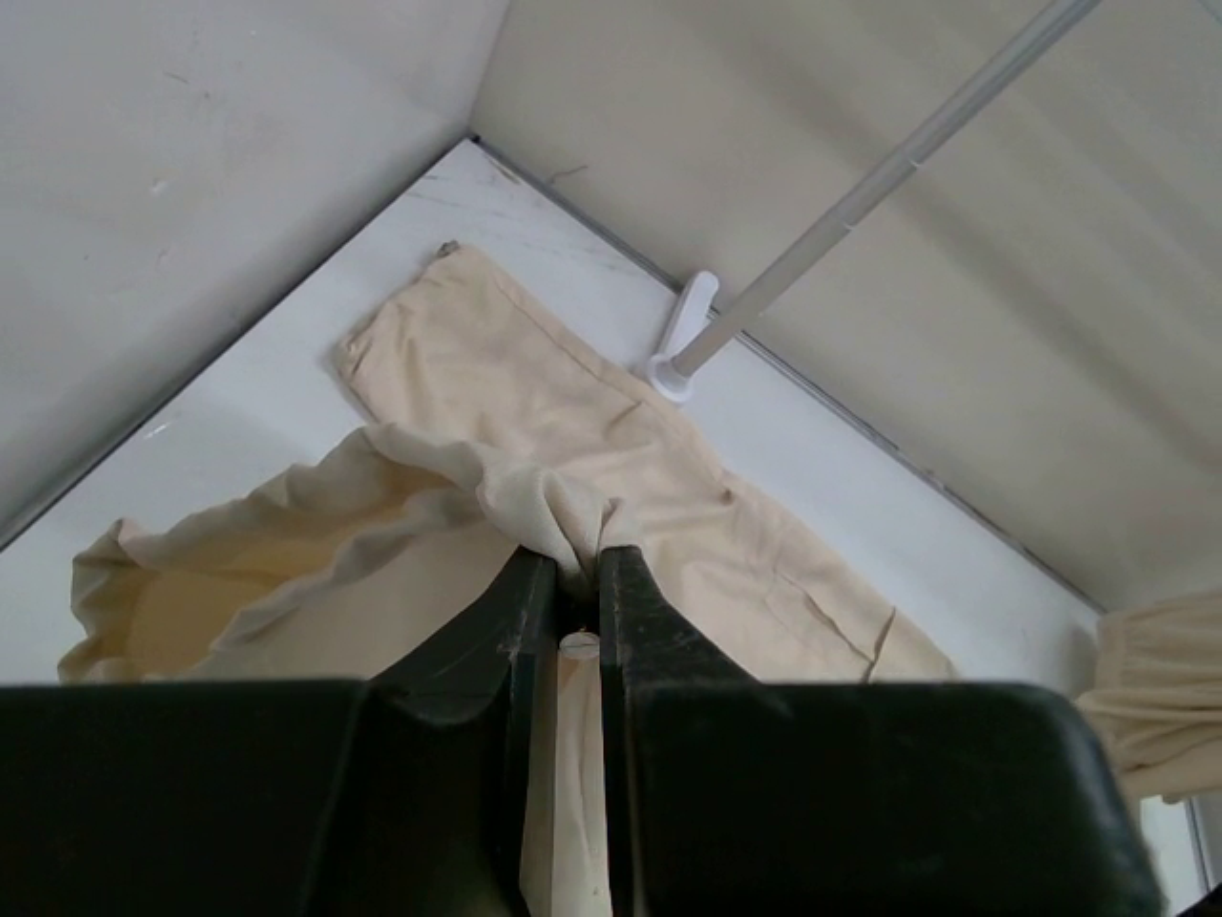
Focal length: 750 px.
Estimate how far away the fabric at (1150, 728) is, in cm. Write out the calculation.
Actual span ≈ 19.3 cm
Opposite edges: (1150, 608), (1150, 795)
Span in the image = 795 - 608 = 187 px
Distance from the camera = focal length × actual span / span in the image = 750 × 19.3 / 187 = 77.4 cm
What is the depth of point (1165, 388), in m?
0.78
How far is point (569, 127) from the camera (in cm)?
77.0
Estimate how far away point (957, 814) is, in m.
0.03
